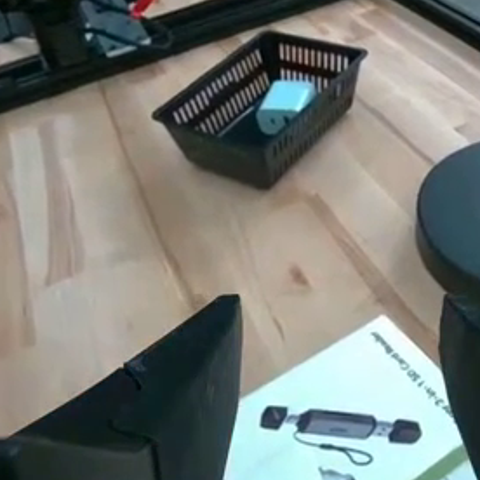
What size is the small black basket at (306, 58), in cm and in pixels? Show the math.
Real size ≈ 16.4 cm
Edges: (195, 163), (339, 45)
Apparent size = √((339 − 195)² + (163 − 45)²) = 186 px
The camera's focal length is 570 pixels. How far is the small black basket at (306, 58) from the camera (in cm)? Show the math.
Depth = focal length × real size ÷ apparent size = 570 × 16.4 ÷ 186 = 50.3 cm
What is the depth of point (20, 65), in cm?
61.5
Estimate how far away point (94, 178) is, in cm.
48.5
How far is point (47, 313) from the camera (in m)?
0.381
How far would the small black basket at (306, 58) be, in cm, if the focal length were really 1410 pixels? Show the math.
Depth = focal length × real size ÷ apparent size = 1410 × 16.4 ÷ 186 = 124.3 cm
